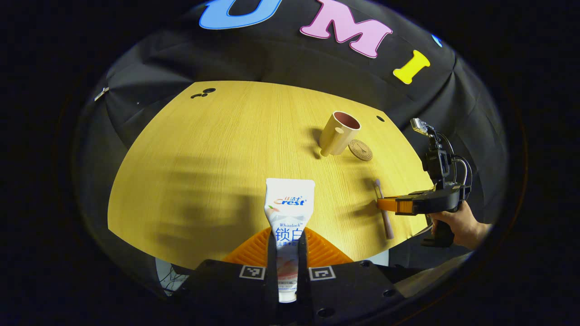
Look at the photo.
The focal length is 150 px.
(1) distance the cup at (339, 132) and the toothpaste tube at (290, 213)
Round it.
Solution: roughly 21 cm
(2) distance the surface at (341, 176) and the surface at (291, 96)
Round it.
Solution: roughly 41 cm
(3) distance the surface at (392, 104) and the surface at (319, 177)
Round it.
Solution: roughly 76 cm
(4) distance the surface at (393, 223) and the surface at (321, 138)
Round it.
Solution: roughly 33 cm
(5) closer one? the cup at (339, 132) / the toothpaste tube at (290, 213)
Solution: the toothpaste tube
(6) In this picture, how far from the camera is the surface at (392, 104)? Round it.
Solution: roughly 62 cm
